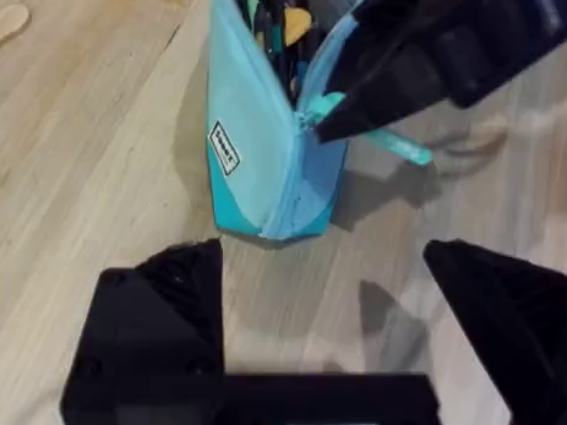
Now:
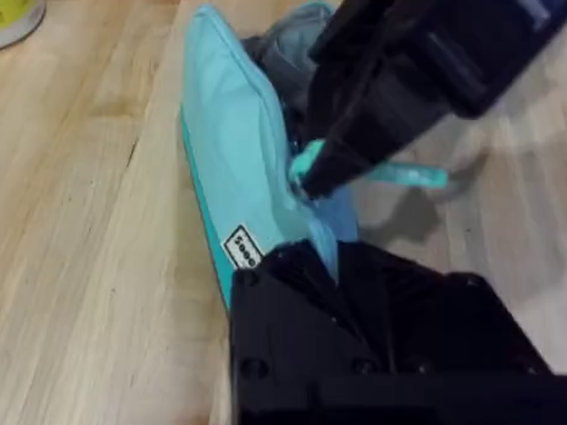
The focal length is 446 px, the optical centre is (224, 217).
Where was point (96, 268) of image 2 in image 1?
[120, 128]
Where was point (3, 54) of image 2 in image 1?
out of view
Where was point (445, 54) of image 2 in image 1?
moved
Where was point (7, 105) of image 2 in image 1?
out of view
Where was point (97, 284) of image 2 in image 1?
[119, 141]
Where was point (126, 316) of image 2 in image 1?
[137, 172]
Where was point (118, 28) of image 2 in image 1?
out of view
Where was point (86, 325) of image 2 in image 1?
[103, 171]
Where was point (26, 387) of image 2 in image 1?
[46, 206]
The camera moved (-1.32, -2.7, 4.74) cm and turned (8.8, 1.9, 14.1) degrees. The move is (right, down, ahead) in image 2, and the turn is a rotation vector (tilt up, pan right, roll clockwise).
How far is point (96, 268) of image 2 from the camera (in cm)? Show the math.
In image 1: (120, 128)
Lens distortion: small
Without the rotation = (120, 128) rotated by (-8.8, -1.9, -14.1) degrees = (96, 226)
Parallax in y = 226 - 268 = -42 px
Pixels from centre = 226 - 217 = 9 px
Depth = (focal length × move down - pixels from centre × move ahead) / parallax = (446 × (-2.7) - 9 × 4.74) / (-42) = (-1204.2 - 42.66) / (-42) = -1246.86 / (-42) = 29.7 cm
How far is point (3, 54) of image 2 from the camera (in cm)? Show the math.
In image 1: out of view, so can't triangulate
Estimated depth ≈ 40.8 cm
